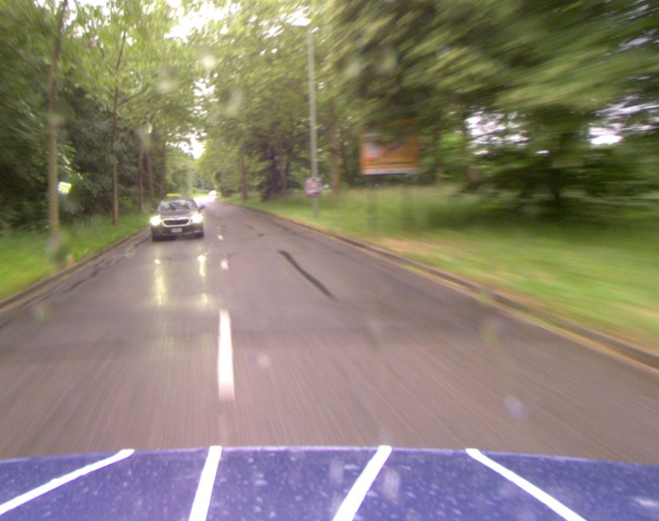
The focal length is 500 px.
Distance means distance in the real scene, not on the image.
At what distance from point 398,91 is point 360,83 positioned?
3.54 feet

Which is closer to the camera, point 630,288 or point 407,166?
point 630,288

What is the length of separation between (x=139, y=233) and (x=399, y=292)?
1532 centimetres

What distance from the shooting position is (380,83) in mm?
11984

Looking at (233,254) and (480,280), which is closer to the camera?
(480,280)

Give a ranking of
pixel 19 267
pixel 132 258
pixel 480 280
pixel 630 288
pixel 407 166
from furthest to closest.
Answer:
pixel 407 166, pixel 132 258, pixel 19 267, pixel 480 280, pixel 630 288

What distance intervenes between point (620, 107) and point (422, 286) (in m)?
4.10

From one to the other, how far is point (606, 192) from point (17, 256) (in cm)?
1450

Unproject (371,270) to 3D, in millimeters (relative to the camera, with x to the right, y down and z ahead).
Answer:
(772, 166, 11232)

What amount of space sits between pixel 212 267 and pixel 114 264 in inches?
113

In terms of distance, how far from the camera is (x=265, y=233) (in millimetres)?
20882

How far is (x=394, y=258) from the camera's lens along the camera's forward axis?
473 inches

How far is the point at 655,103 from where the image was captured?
9.40 meters

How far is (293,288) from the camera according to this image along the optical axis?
8987 mm

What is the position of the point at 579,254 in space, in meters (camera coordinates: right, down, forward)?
(4.48, -0.21, 10.75)

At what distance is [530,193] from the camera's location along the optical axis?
13.5 m

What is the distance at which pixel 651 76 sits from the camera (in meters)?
8.61

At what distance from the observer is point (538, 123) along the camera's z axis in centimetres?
1062

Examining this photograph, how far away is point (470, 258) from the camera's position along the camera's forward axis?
10979 millimetres

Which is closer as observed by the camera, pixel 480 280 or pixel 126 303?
pixel 126 303

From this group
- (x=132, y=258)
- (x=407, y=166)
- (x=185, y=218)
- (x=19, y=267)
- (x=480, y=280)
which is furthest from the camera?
(x=185, y=218)

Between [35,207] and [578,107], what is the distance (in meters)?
17.3

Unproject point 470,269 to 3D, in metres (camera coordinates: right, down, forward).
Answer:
(2.40, 0.10, 9.97)
